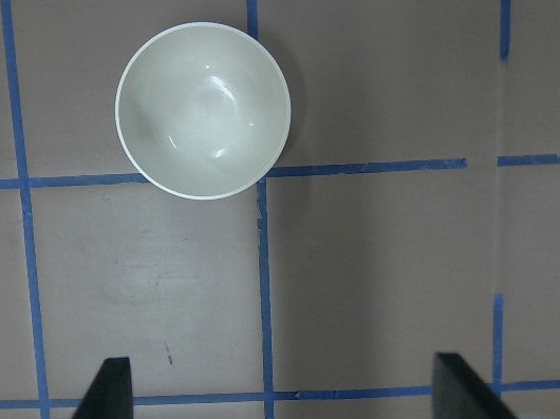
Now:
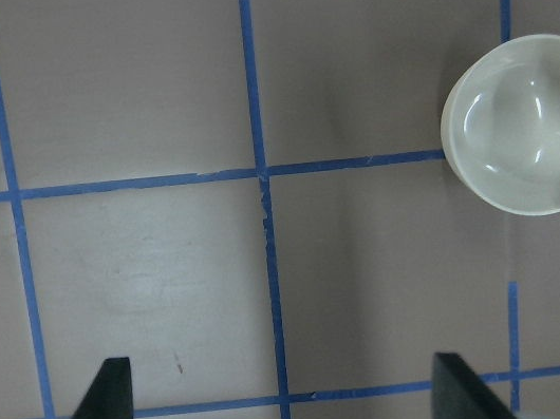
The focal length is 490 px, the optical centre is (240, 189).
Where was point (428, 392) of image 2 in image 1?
[411, 397]
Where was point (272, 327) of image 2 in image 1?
[261, 325]
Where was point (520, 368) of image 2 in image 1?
[502, 381]
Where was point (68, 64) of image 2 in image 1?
[81, 62]
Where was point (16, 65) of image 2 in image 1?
[33, 61]
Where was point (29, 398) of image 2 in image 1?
[25, 379]
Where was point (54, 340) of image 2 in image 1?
[52, 324]
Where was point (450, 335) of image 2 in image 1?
[435, 343]
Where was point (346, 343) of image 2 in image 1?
[332, 345]
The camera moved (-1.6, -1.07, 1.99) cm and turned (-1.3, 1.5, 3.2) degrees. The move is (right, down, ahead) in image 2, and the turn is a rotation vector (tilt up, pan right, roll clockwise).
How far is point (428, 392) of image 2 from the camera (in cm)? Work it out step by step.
Same point in image 1: (411, 397)
Lens distortion: small
Without the rotation = (411, 397) rotated by (1.3, -1.5, -3.2) degrees = (406, 373)
Shift in x = 406 - 428 = -22 px
Pixels from centre = 406 - 240 = 166 px
Depth = (focal length × move right - pixels from centre × move ahead) / shift = (490 × (-1.6) - 166 × 1.99) / (-22) = (-784 - 330.34) / (-22) = -1114.34 / (-22) = 50.7 cm
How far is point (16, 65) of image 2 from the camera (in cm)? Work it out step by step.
Same point in image 1: (33, 61)
Lens distortion: small
Without the rotation = (33, 61) rotated by (1.3, -1.5, -3.2) degrees = (9, 60)
Shift in x = 9 - 16 = -7 px, too small to triangulate
Estimated depth ≈ 45.9 cm
